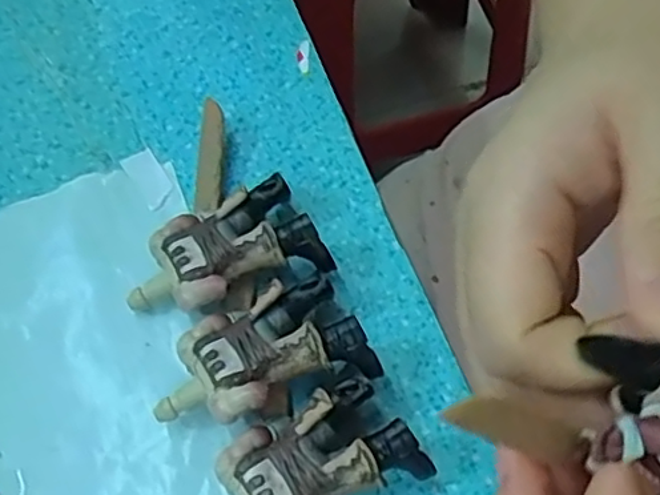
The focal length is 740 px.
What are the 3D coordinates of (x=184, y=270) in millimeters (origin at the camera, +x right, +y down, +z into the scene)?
(-43, 7, 224)

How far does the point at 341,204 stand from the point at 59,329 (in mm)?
98

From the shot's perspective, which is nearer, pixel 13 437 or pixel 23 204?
pixel 13 437

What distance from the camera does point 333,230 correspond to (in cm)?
24.9

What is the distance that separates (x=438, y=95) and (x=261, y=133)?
107.6 cm

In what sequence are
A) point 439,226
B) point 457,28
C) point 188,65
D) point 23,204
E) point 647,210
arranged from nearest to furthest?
point 647,210 → point 23,204 → point 188,65 → point 439,226 → point 457,28

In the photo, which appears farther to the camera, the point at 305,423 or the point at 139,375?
the point at 139,375

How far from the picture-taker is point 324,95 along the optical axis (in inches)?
11.01

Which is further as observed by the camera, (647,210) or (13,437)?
(13,437)

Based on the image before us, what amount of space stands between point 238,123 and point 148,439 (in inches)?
4.63

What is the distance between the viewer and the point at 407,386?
221 millimetres

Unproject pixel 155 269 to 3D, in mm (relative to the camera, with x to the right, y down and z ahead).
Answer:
(-56, 7, 241)

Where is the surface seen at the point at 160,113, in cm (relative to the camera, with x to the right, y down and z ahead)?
(-6.2, -4.9, 27.6)

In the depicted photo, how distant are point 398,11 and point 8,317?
1229mm

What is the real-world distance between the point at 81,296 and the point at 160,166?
5.4 centimetres

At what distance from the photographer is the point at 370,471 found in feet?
0.62

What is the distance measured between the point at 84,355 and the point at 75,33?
136 millimetres

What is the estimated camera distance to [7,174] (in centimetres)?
26.2

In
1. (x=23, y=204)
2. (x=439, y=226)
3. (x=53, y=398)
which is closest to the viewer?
(x=53, y=398)

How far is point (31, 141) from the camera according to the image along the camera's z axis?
0.883 feet

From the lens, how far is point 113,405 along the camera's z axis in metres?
0.22

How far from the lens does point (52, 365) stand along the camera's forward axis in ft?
0.73

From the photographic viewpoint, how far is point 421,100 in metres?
1.29
